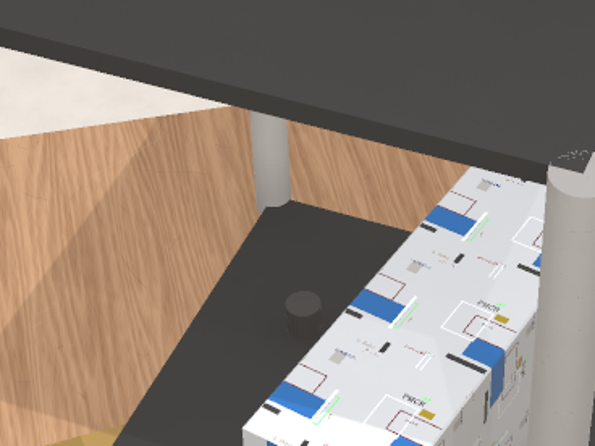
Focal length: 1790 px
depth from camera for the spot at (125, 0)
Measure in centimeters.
46.6
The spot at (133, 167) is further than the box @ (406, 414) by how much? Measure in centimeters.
25.2
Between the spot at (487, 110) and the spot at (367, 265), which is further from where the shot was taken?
spot at (367, 265)
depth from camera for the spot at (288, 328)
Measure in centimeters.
78.0
